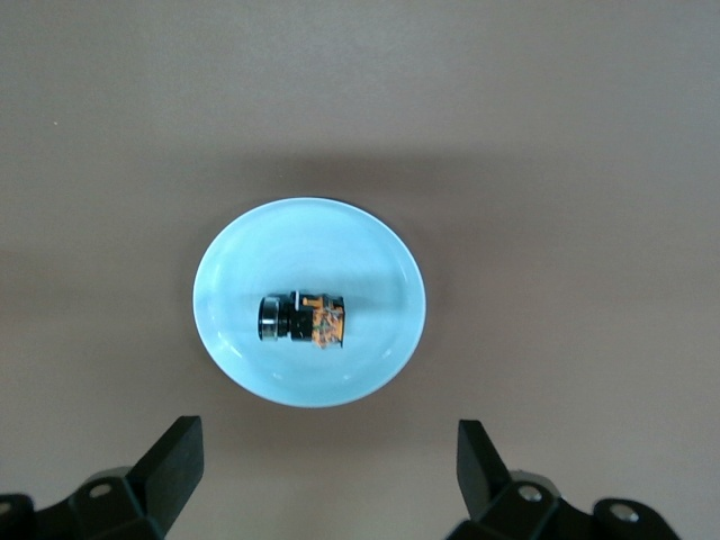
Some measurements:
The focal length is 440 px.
<question>Is the spot at (583, 113) nearer the camera than the spot at (573, 452), or is it the reverse?</question>
<answer>spot at (583, 113)</answer>
<question>Is the spot at (449, 48) nearer the camera than the spot at (293, 518), or is it the reverse?</question>
<answer>spot at (449, 48)</answer>
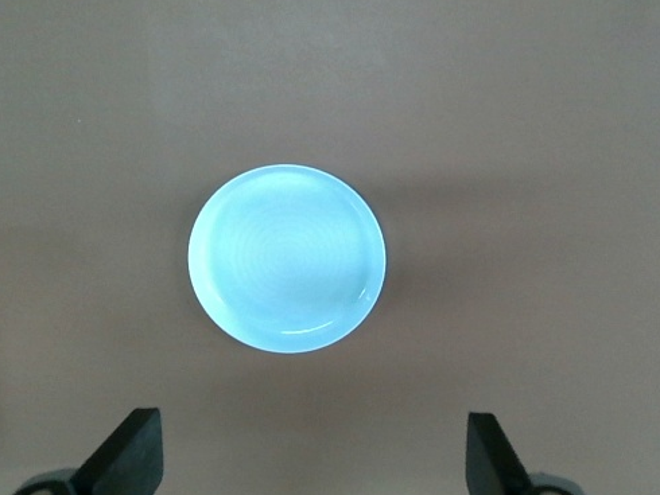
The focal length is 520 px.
<question>Is the spot at (226, 67) nearer the camera than the spot at (30, 412), or is it the reverse?</question>
<answer>spot at (226, 67)</answer>
